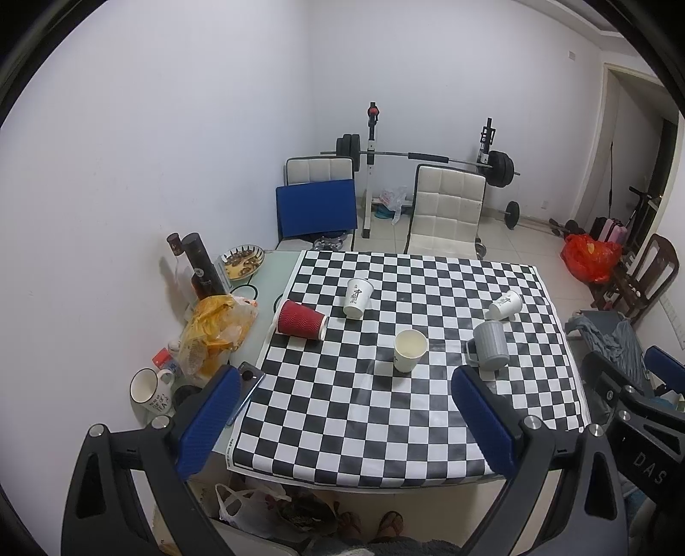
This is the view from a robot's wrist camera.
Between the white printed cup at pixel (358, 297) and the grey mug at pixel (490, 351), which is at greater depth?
the white printed cup
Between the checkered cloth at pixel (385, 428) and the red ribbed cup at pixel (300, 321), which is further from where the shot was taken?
the red ribbed cup
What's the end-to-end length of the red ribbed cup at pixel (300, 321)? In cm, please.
11.9 cm
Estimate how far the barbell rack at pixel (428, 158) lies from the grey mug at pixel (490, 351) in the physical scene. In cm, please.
186.2 cm
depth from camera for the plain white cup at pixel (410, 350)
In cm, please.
54.4 cm
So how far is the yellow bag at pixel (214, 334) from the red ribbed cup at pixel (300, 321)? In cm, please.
21.7 cm
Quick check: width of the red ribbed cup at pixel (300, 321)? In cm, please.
7.8 cm
